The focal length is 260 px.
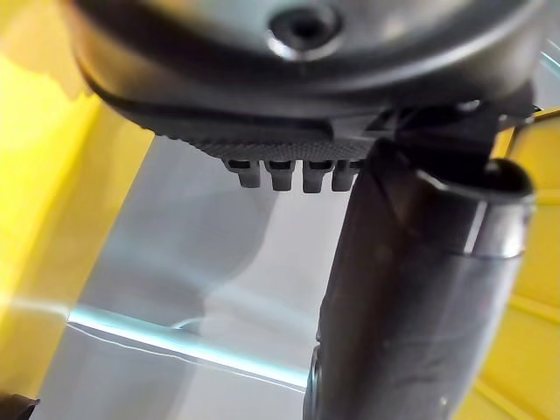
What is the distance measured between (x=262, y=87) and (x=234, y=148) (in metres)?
0.027

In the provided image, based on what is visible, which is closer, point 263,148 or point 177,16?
point 177,16

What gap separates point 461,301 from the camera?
48mm

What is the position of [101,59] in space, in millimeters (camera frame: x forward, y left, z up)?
(47, 35, 30)

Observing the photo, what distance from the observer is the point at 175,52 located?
44 mm

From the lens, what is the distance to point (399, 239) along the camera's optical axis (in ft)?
0.157

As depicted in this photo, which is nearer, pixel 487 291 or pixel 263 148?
pixel 487 291

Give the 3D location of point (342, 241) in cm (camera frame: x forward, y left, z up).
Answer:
(6.6, -1.3, -0.4)

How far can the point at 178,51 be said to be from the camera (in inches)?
1.71

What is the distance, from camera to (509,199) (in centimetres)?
4.4

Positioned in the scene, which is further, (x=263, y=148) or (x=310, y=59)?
(x=263, y=148)

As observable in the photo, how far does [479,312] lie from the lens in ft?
0.160

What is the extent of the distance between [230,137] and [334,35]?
0.104 feet

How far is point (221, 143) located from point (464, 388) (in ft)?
0.264

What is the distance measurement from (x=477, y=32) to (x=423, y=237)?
0.032m

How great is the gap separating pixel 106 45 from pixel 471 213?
6.8cm

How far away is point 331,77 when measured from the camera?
0.044 m

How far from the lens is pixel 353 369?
0.199 ft

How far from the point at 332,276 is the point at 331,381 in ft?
0.089

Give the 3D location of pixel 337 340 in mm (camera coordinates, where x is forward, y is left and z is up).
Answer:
(65, -11, -29)

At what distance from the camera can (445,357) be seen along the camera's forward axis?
52 mm
